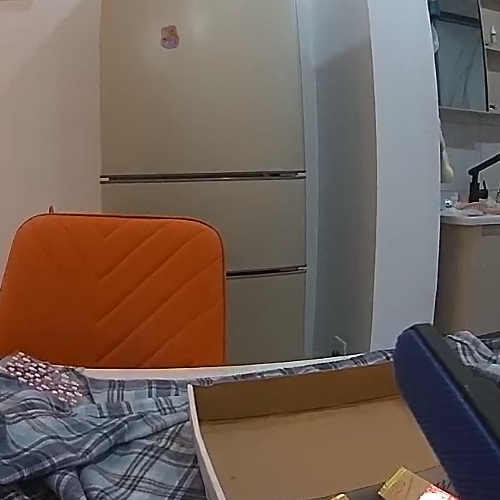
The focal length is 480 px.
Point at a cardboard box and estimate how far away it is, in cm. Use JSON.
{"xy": [280, 443], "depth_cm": 35.6}
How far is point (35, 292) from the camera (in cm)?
66.8
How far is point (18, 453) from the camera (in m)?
0.281
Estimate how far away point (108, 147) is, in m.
1.144
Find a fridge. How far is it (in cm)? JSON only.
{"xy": [199, 42], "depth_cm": 116.7}
